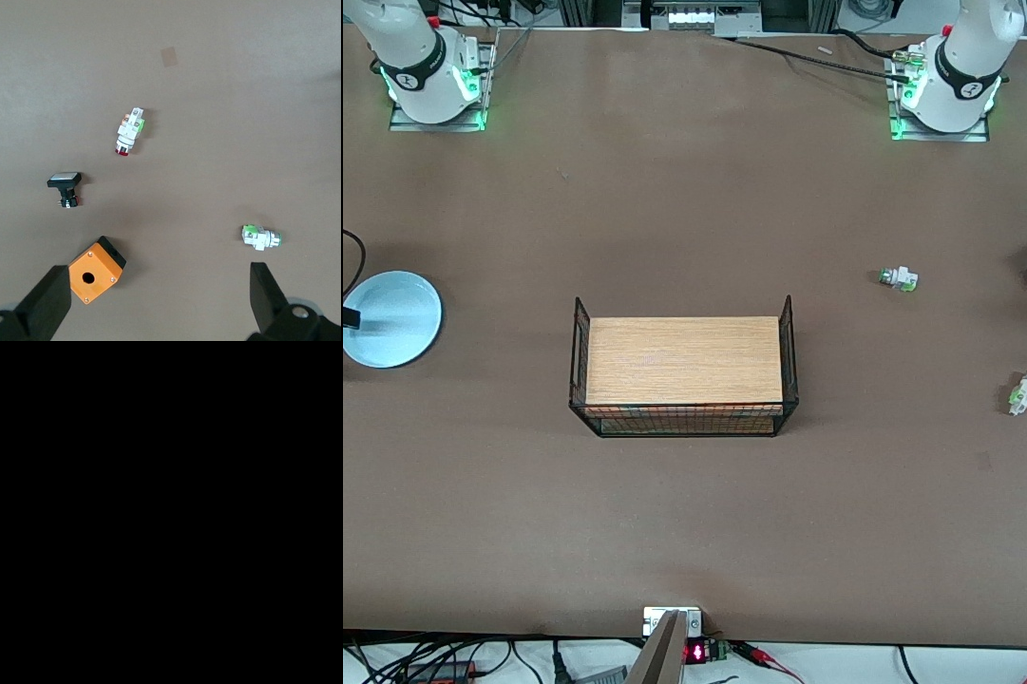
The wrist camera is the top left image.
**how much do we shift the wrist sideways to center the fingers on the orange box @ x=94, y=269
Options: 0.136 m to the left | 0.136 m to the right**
0.136 m to the left

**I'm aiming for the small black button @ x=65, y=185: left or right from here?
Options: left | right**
left

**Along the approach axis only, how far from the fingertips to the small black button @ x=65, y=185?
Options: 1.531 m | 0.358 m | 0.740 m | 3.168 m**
0.358 m

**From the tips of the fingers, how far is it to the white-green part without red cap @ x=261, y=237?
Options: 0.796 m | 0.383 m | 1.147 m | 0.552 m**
0.383 m

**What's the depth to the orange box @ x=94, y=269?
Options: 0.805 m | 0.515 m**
0.515 m

